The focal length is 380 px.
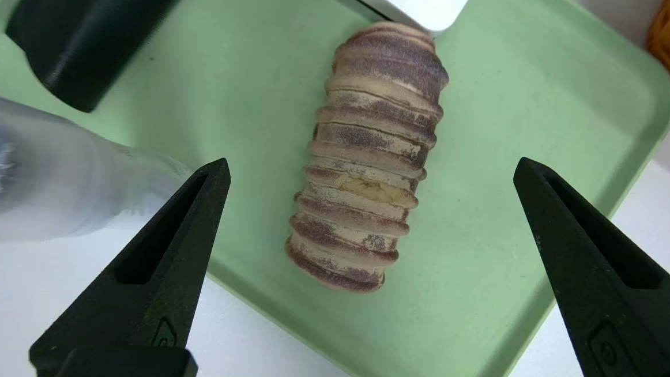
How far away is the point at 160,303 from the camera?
0.072 metres

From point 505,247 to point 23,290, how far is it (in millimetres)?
297

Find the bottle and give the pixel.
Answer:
[41,190]

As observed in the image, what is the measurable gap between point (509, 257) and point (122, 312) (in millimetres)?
223

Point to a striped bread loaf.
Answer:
[371,154]

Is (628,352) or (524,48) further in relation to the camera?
(524,48)

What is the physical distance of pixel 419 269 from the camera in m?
0.231

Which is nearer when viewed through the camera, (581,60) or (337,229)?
(337,229)

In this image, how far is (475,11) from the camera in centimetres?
23.6

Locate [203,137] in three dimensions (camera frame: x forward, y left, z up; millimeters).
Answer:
(230, 81, 31)

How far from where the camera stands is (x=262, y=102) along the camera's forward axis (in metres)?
0.232

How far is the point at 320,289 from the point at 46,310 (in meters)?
0.167

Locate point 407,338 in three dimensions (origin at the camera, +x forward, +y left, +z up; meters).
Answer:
(0.229, -0.045, -0.092)

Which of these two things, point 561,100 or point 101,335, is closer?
point 101,335

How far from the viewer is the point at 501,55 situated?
23.6 centimetres

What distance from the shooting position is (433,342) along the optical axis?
0.754ft

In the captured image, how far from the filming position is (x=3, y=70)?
227mm

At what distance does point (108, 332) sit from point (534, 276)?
0.780 feet

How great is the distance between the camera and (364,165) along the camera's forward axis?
0.635ft
